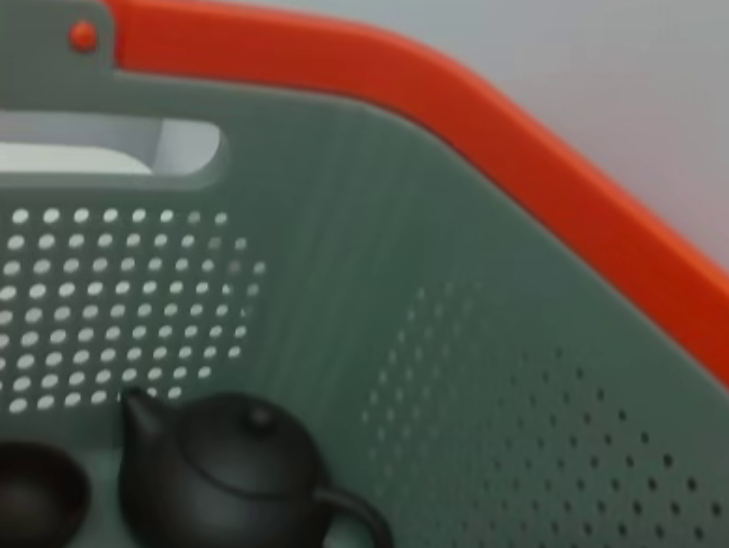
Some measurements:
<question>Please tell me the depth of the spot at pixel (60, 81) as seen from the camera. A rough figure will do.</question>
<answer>The depth is 34 centimetres.</answer>
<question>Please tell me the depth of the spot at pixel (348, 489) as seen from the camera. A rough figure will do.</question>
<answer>The depth is 44 centimetres.</answer>
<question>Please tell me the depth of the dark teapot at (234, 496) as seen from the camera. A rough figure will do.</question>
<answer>The depth is 39 centimetres.</answer>
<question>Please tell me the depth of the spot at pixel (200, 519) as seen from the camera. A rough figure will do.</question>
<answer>The depth is 39 centimetres.</answer>
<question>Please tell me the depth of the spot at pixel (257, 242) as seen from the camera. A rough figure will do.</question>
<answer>The depth is 40 centimetres.</answer>
